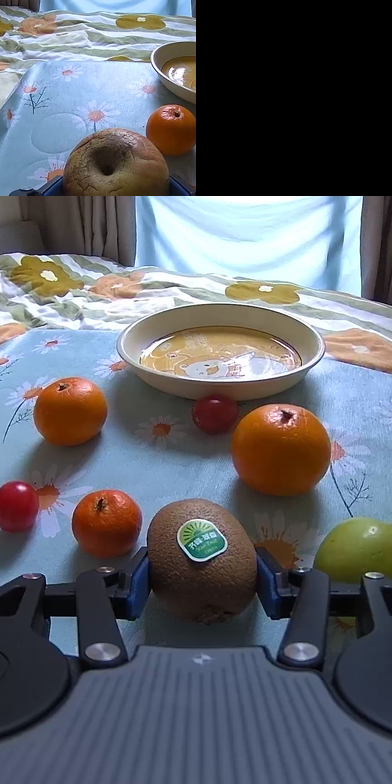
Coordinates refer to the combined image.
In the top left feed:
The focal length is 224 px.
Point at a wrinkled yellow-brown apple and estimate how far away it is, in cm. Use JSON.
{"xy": [115, 180], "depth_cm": 11.8}
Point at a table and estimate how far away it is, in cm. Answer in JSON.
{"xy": [48, 112], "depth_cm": 29.7}
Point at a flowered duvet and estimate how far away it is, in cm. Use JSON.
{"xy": [6, 40], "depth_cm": 96.5}
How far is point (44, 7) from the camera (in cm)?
150.3
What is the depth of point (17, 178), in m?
0.219
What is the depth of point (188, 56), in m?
0.402
